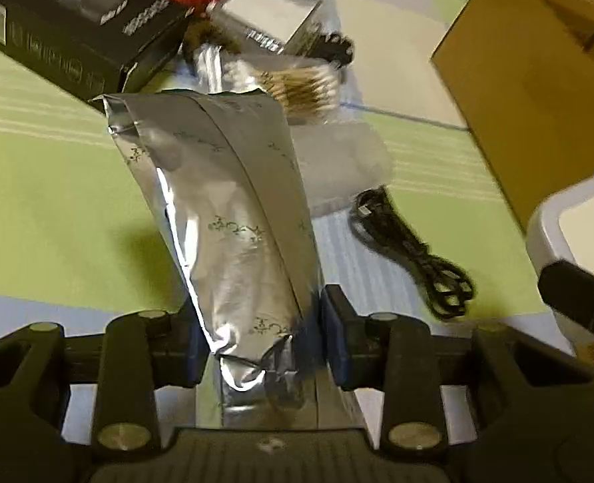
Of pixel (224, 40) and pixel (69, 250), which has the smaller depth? Pixel (69, 250).
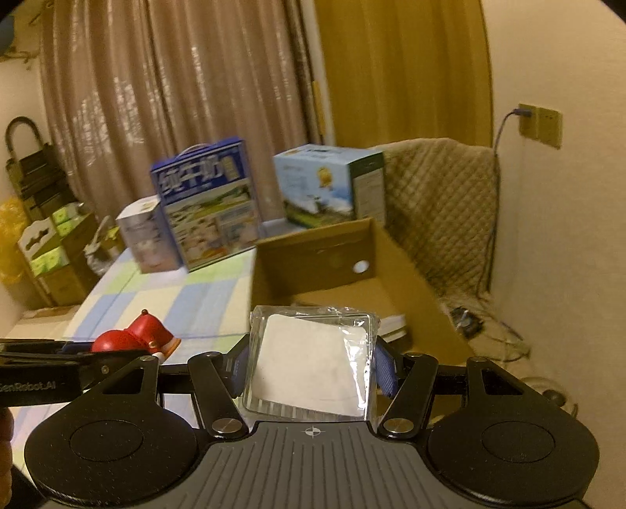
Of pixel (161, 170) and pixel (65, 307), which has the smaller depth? Pixel (161, 170).
